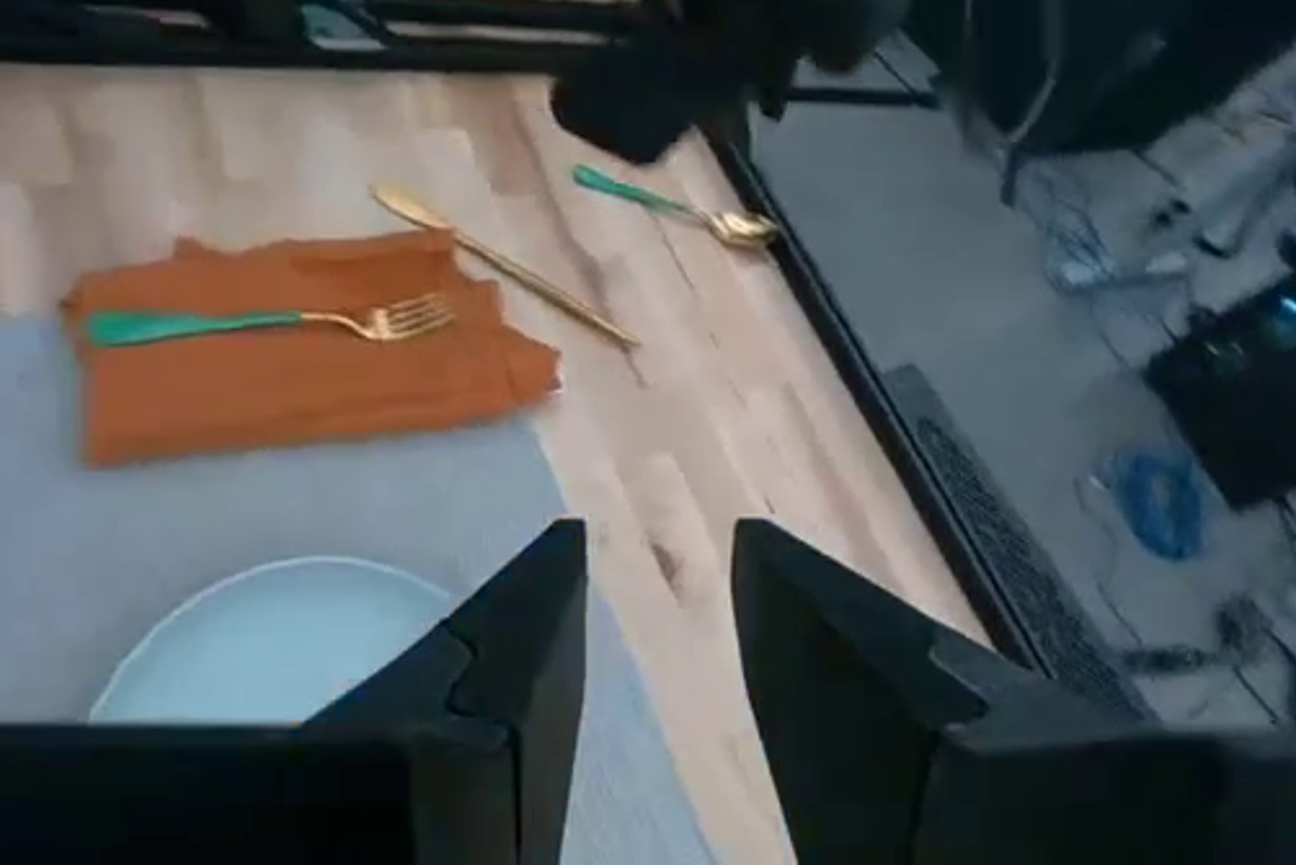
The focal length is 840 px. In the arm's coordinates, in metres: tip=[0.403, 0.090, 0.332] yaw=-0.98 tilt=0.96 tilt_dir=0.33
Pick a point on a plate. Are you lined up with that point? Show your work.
Plate: at (277, 646)
Where the gripper would land if lowered straight down: (347, 814)
Offset right in the image: about -0.044 m
Offset up in the image: about 0.071 m
Image right, in the arm's axes = (cos(yaw), sin(yaw)) = (cos(-0.98), sin(-0.98)) = (0.557, -0.830)
Image up, in the arm's axes = (-sin(yaw), cos(yaw)) = (0.830, 0.557)
Move = offset right * image right + offset up * image up = -0.044 * (0.557, -0.830) + 0.071 * (0.830, 0.557) = (0.034, 0.076) m
Goal = tip + move = (0.403, 0.090) + (0.034, 0.076) = (0.437, 0.166) m
Length of the move = sqrt(0.034^2 + 0.076^2) = 0.083 m
Lined up (within 0.02 m)? 0.083 >= 0.02, so no
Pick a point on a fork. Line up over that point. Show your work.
Fork: at (264, 324)
Where the gripper would land if lowered straight down: (347, 814)
Offset right in the image: about -0.082 m
Offset up in the image: about 0.239 m
Image right, in the arm's axes = (cos(yaw), sin(yaw)) = (cos(-0.98), sin(-0.98)) = (0.557, -0.830)
Image up, in the arm's axes = (-sin(yaw), cos(yaw)) = (0.830, 0.557)
Move = offset right * image right + offset up * image up = -0.082 * (0.557, -0.830) + 0.239 * (0.830, 0.557) = (0.153, 0.201) m
Goal = tip + move = (0.403, 0.090) + (0.153, 0.201) = (0.556, 0.291) m
Length of the move = sqrt(0.153^2 + 0.201^2) = 0.253 m
Already lined up (within 0.02 m)? 0.253 >= 0.02, so no
